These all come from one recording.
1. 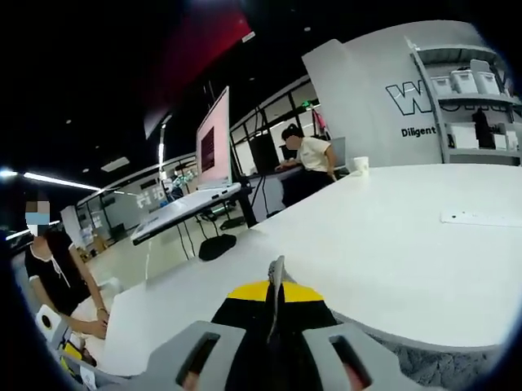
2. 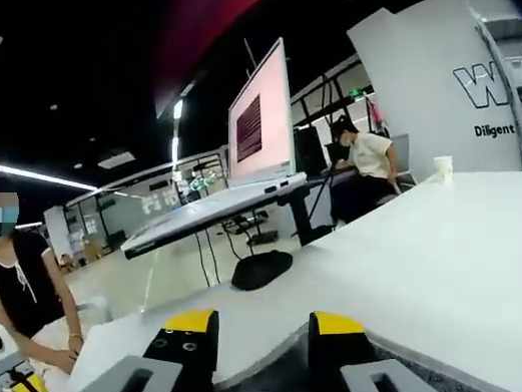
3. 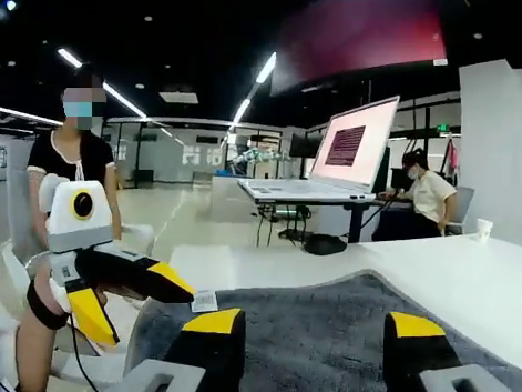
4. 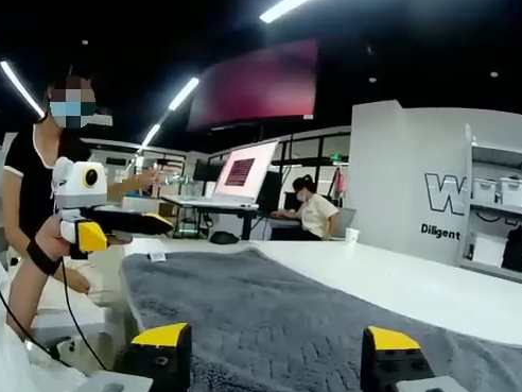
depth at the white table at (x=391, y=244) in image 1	209 millimetres
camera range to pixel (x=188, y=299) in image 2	282 millimetres
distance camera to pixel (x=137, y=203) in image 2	5059 millimetres
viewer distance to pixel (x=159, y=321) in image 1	172 millimetres
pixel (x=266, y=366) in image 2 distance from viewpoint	126 millimetres
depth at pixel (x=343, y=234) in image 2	384 millimetres
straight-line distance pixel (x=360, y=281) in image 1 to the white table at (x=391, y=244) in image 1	90 millimetres
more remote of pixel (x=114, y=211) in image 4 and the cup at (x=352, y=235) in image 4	the cup at (x=352, y=235) in image 4
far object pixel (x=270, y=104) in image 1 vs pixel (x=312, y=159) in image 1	pixel (x=270, y=104) in image 1
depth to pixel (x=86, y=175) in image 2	4278 millimetres
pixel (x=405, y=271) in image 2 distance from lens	194 millimetres
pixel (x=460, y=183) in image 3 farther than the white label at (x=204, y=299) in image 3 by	1668 millimetres
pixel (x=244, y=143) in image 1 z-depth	4938 millimetres
